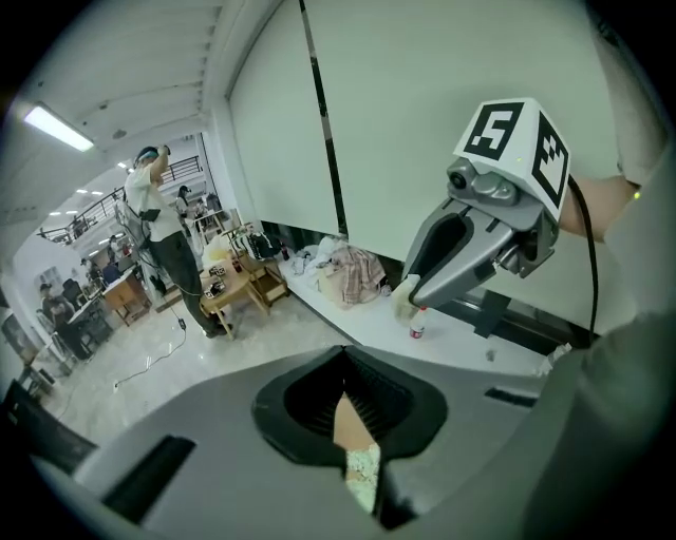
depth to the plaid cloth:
84.9cm.
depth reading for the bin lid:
No bin lid visible.
